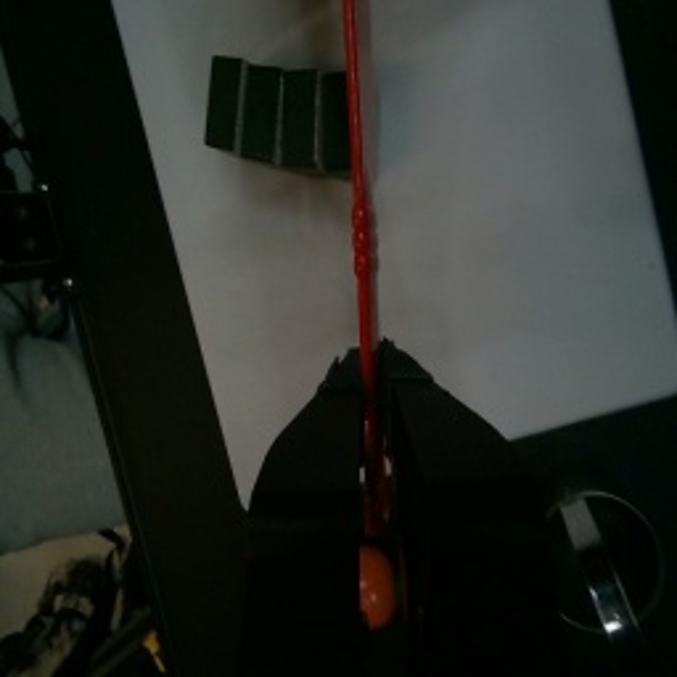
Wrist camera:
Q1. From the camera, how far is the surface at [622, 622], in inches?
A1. 9.2 in

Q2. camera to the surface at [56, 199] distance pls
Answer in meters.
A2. 0.312 m

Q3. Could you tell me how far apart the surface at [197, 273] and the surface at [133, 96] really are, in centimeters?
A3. 10.1 cm

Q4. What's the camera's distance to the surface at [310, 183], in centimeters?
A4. 26.1 cm

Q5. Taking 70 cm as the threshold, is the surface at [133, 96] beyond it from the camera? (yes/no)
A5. no

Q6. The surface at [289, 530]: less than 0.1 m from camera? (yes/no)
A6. yes

